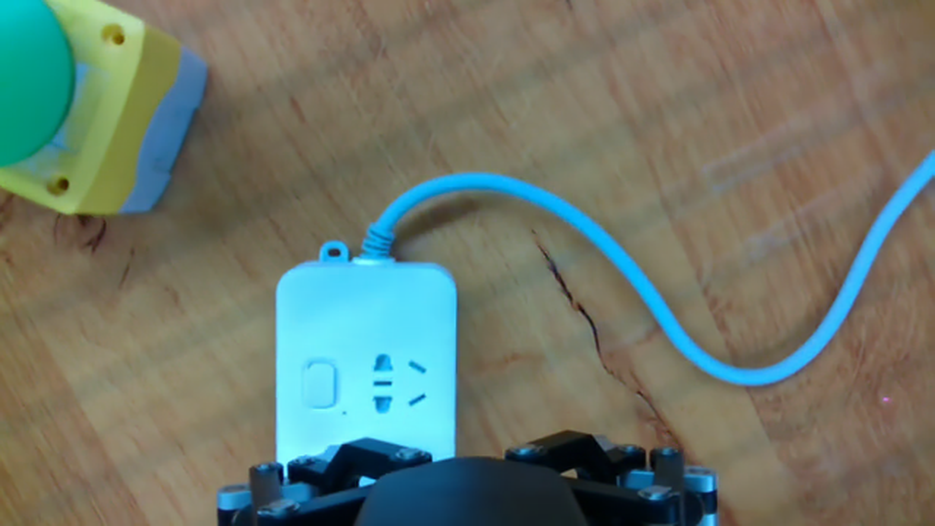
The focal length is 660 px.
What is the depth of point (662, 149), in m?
0.302
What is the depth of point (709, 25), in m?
0.299
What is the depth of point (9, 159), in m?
0.203
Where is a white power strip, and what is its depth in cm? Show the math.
Location: (365, 311)
Opposite edges: (276, 352), (456, 352)
Span in pixels = 456 - 276 = 180 px
True span: about 7.4 cm
Depth = focal length * true span / span in pixels = 660 * 7.4 / 180 = 27.1 cm
